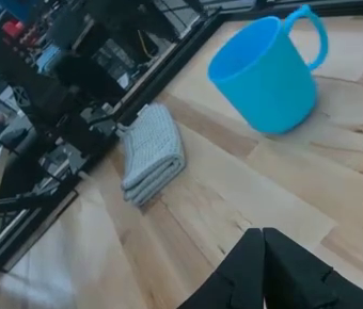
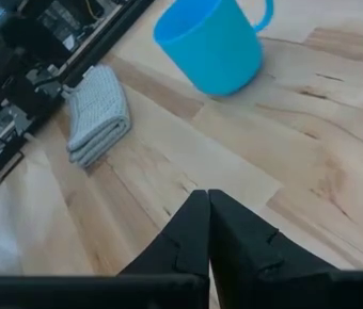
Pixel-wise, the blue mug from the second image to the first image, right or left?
right
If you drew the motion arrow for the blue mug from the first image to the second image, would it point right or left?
left
